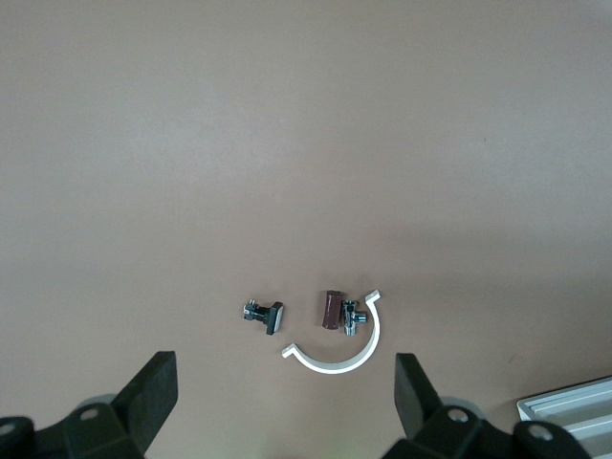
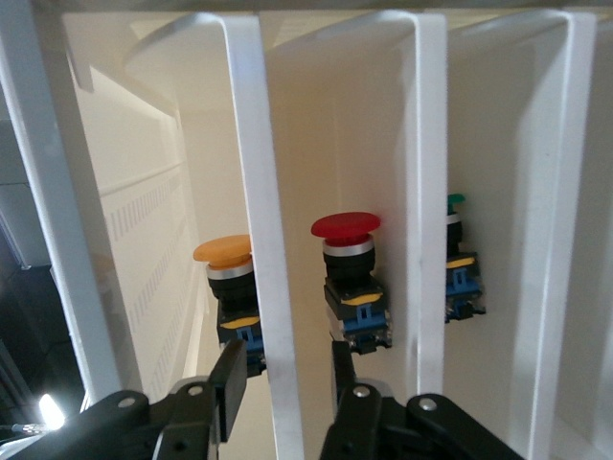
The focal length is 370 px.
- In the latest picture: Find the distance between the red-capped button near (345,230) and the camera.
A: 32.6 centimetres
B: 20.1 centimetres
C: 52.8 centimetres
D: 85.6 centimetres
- B: 20.1 centimetres
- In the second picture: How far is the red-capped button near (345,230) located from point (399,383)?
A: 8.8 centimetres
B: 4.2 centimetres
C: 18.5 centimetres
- A: 8.8 centimetres
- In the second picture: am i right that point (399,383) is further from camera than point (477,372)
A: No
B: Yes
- A: No
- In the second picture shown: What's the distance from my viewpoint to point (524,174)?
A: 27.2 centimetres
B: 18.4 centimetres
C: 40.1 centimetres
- B: 18.4 centimetres
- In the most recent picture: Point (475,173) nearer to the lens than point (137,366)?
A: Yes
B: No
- B: No
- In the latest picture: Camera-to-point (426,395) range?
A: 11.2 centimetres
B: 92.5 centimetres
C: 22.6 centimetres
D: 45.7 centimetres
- A: 11.2 centimetres
